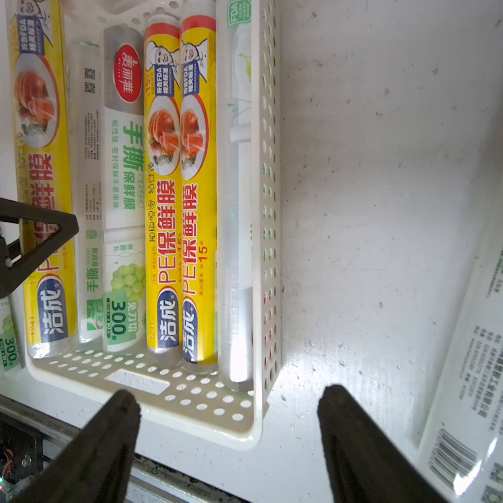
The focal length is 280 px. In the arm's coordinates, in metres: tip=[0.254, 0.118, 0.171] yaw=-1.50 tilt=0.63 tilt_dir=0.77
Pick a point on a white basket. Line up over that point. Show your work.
White basket: pixel (198, 407)
Going straight down, the gripper lands at: (301, 311)
Error right in the image ≈ -0.067 m
Error up in the image ≈ -0.063 m
Image right, in the arm's axes = (cos(yaw), sin(yaw)) = (cos(-1.50), sin(-1.50)) = (0.071, -0.997)
Image up, in the arm's axes = (-sin(yaw), cos(yaw)) = (0.997, 0.071)
Move = error right * image right + error up * image up = -0.067 * (0.071, -0.997) + (-0.063) * (0.997, 0.071) = (-0.068, 0.062) m
Target = tip + move = (0.254, 0.118) + (-0.068, 0.062) = (0.186, 0.180) m
Distance to move = sqrt((-0.068)^2 + 0.062^2) = 0.092 m
Lined up before moving (within 0.02 m)? 0.092 >= 0.02, so no
